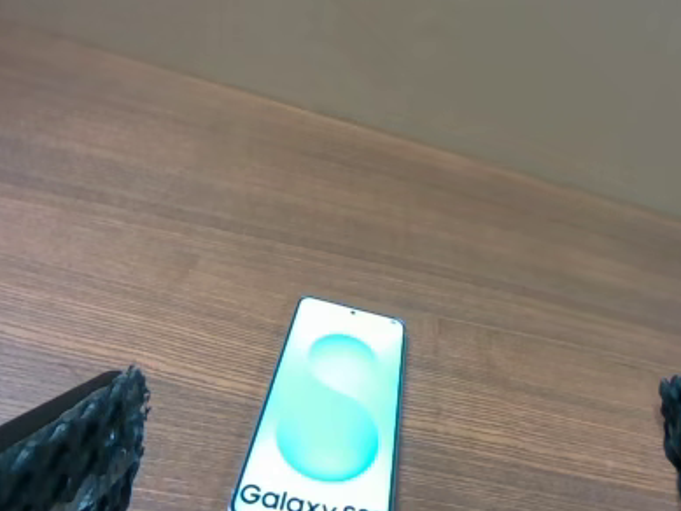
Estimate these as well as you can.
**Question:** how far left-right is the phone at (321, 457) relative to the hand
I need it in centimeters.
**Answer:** Left 4.3 cm

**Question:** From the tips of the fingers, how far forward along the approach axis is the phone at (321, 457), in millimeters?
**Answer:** 114 mm

